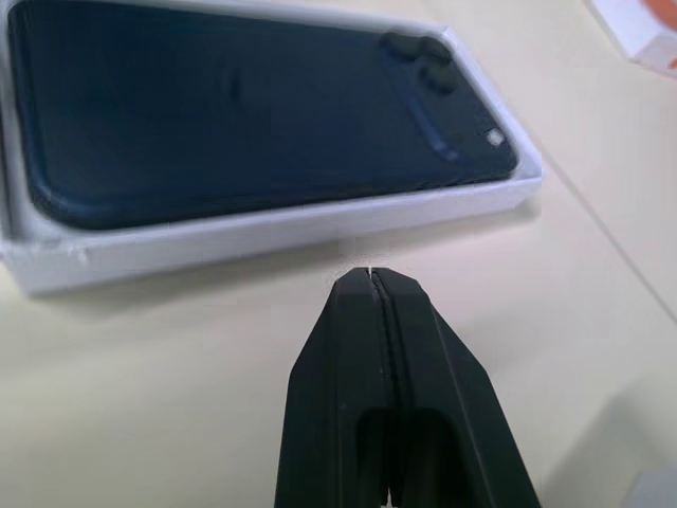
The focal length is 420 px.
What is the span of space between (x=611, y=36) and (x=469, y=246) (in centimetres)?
29.4

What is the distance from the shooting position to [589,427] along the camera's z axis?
15.0 centimetres

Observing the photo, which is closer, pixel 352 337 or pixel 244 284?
pixel 352 337

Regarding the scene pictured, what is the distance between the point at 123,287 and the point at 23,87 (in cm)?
5.7

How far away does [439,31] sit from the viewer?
0.217m

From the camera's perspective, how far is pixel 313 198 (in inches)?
4.78

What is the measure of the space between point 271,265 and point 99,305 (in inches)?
1.91

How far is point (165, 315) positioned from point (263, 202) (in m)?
0.041

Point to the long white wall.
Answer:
(264,238)

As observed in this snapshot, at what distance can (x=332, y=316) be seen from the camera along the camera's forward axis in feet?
0.239

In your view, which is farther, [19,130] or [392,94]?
[392,94]

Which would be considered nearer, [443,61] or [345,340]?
[345,340]

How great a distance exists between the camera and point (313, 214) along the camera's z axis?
0.122 m

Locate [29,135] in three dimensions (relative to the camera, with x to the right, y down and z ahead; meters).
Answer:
(-0.074, -0.029, 0.101)

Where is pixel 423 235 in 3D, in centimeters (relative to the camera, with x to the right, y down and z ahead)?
(3.5, -0.7, 16.2)

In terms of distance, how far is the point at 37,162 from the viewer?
0.321 feet

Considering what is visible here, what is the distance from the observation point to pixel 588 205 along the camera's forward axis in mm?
211

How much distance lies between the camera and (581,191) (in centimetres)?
21.5
